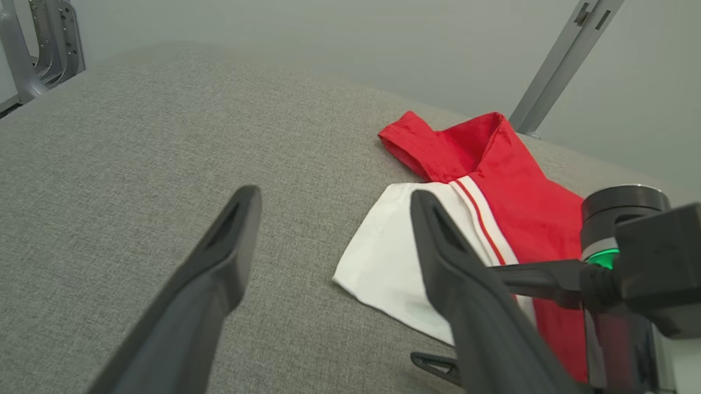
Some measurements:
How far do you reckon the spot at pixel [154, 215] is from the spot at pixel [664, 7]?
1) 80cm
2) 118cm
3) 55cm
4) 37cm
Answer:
1
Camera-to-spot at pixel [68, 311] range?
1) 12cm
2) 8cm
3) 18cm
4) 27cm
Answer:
3
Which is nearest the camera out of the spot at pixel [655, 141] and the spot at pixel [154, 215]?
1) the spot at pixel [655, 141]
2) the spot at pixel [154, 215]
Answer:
2
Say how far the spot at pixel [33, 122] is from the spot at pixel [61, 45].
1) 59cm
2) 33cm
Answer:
1
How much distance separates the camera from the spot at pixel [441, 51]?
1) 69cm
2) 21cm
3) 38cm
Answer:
1
